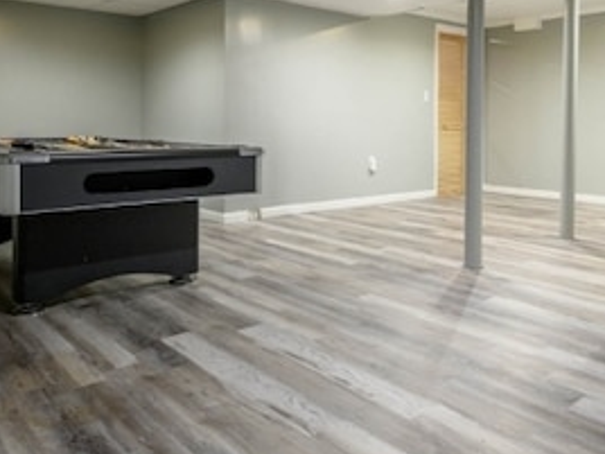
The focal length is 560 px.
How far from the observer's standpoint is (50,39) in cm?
543

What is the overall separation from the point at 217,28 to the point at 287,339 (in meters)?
3.45

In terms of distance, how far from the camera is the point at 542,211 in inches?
234

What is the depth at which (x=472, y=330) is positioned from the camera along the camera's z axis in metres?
2.60

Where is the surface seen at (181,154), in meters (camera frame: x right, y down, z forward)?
(-0.60, -0.37, 2.68)

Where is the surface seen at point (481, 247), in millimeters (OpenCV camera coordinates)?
(1209, 92, 3943)

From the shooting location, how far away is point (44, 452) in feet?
5.37

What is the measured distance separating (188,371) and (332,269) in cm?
157

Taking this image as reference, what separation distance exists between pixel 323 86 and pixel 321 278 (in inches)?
115

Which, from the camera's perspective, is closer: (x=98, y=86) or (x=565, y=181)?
(x=565, y=181)

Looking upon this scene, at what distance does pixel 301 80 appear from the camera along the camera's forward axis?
18.0 feet

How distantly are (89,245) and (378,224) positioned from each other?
2904mm

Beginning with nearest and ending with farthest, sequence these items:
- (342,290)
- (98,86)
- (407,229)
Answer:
(342,290) < (407,229) < (98,86)

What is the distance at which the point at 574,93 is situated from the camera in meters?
4.54

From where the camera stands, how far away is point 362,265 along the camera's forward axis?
3.71m

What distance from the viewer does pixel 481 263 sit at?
12.3ft

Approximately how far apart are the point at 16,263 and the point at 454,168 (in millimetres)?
5773

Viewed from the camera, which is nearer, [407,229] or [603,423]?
[603,423]

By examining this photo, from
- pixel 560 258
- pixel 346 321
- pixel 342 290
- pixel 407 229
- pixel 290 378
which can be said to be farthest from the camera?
pixel 407 229

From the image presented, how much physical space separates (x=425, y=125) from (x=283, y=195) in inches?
91.8

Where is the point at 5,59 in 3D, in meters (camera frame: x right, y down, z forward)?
(-2.96, -1.68, 5.21)

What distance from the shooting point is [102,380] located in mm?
2063

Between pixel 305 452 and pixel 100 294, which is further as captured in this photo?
pixel 100 294
